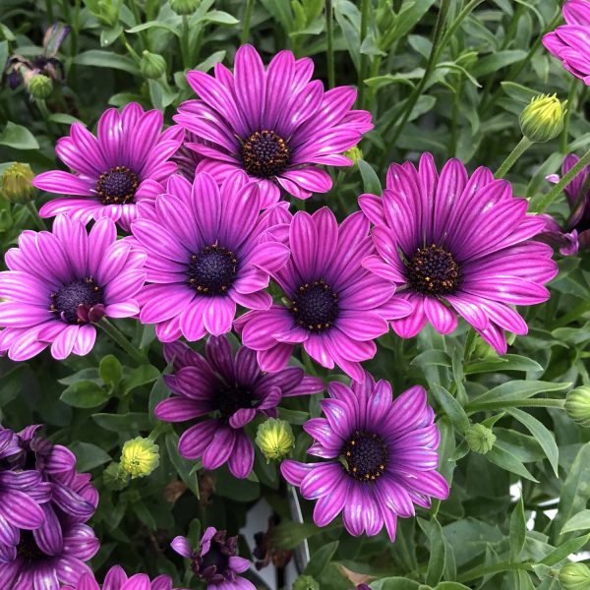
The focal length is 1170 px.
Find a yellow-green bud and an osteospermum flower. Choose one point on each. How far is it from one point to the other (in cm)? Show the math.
Yellow-green bud: pixel (543, 118), depth ≈ 31.2 cm
Osteospermum flower: pixel (272, 124), depth ≈ 34.3 cm
Offset across the image ≈ 7.3 cm
Depth offset = 34.3 - 31.2 = 3.1 cm
Total distance = √(offset across the image² + depth offset²) = √(7.3² + 3.1²) = 7.9 cm
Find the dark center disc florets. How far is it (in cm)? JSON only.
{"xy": [433, 271], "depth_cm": 31.7}
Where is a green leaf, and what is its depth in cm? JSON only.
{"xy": [539, 436], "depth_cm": 32.2}
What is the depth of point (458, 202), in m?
0.315
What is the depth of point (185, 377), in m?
0.316
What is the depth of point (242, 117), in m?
0.339
